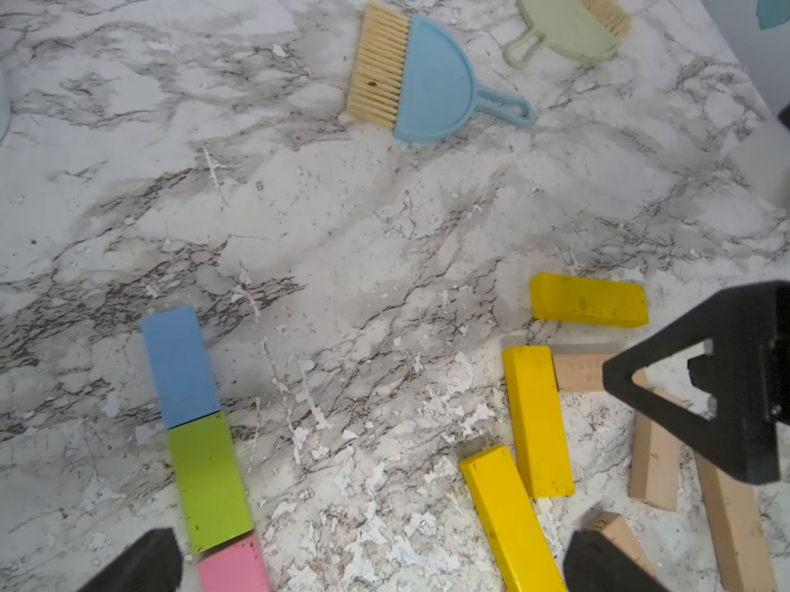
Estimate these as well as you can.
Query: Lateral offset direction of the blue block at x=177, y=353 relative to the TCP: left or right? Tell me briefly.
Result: With the gripper as reference, the blue block at x=177, y=353 sits to the left.
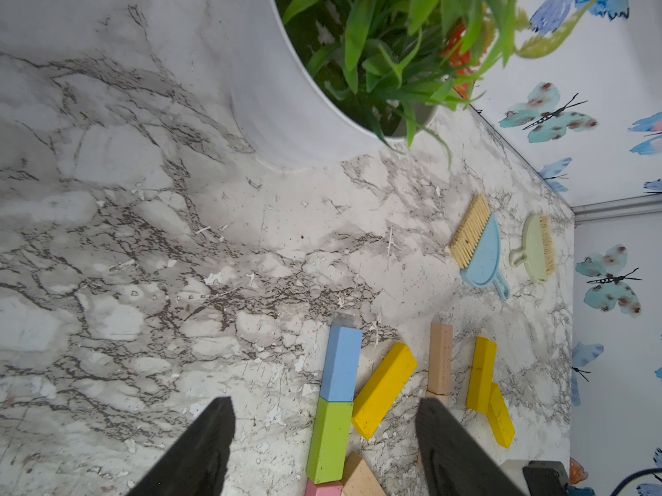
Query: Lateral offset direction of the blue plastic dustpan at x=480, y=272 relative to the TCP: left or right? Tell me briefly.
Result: With the gripper as reference, the blue plastic dustpan at x=480, y=272 sits to the right.
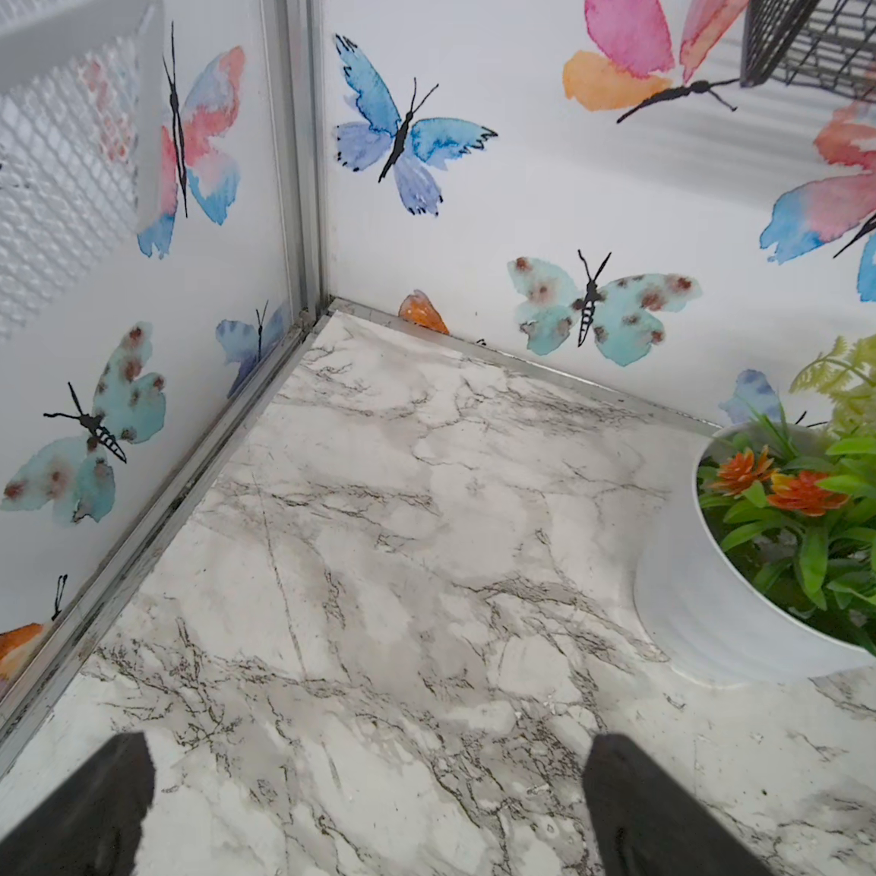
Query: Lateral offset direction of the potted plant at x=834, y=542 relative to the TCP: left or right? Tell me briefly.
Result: With the gripper as reference, the potted plant at x=834, y=542 sits to the right.
